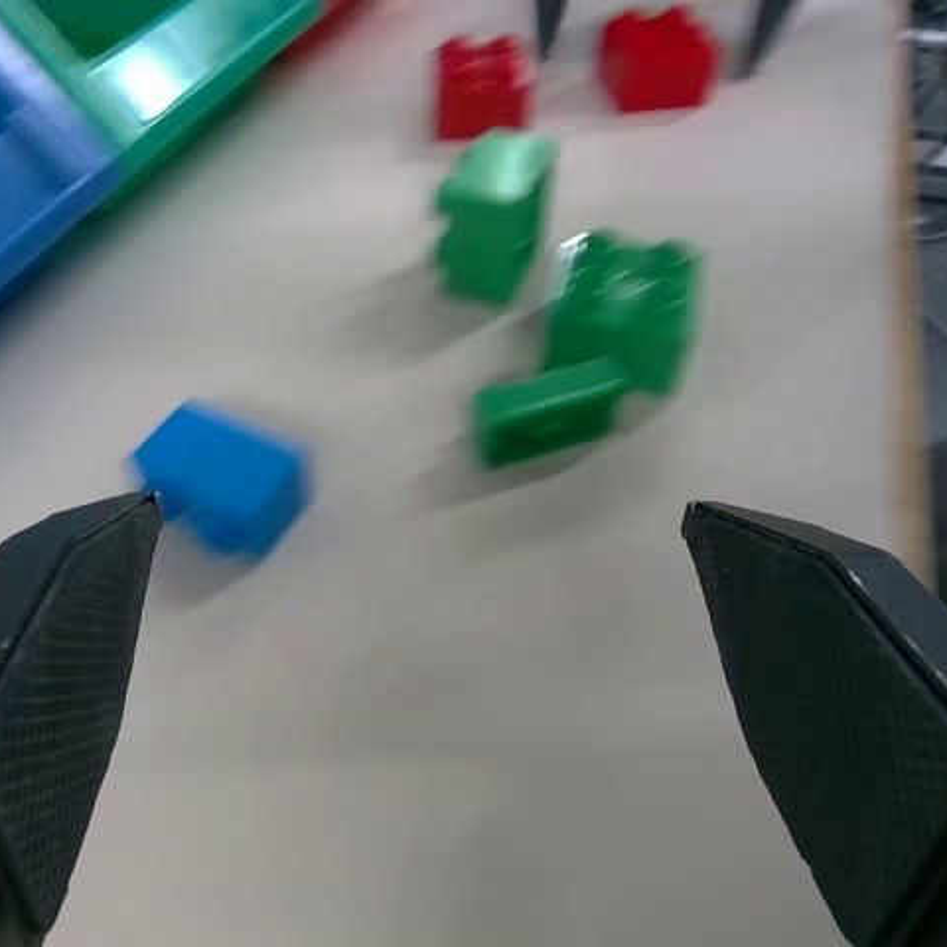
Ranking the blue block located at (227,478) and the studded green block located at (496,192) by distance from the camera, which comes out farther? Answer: The studded green block.
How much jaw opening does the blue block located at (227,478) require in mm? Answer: About 24 mm.
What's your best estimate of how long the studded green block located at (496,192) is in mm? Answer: About 45 mm.
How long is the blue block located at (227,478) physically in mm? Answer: About 35 mm.
